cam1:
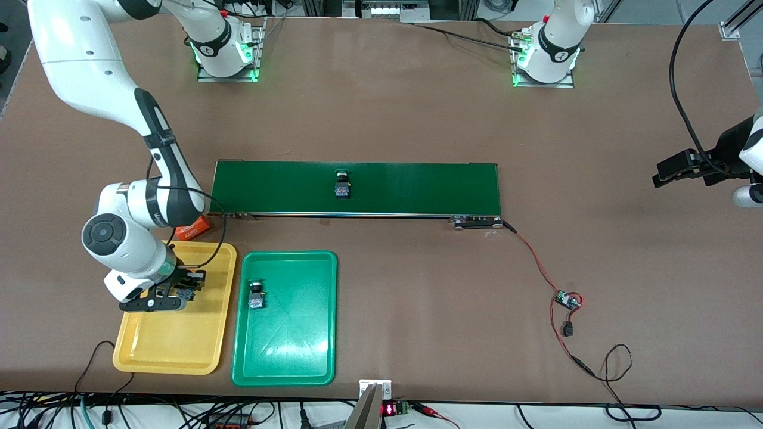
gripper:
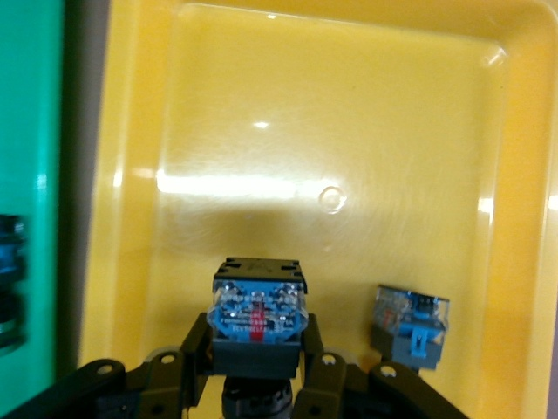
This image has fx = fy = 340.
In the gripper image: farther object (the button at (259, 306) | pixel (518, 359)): Pixel (518, 359)
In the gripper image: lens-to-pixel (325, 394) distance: 9.3 cm
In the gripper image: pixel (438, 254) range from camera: 21.8 cm
